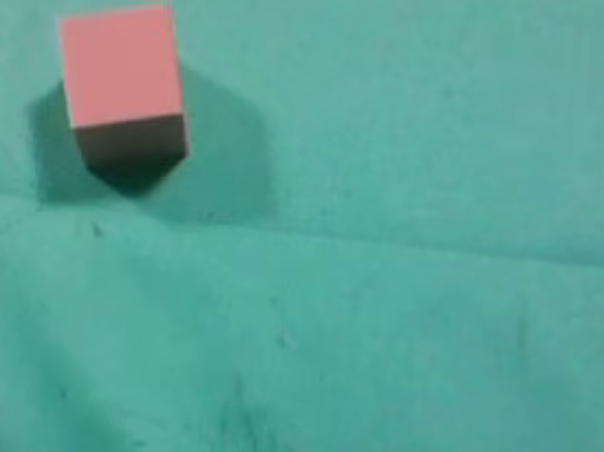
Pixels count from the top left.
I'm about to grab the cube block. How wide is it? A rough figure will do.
3 centimeters
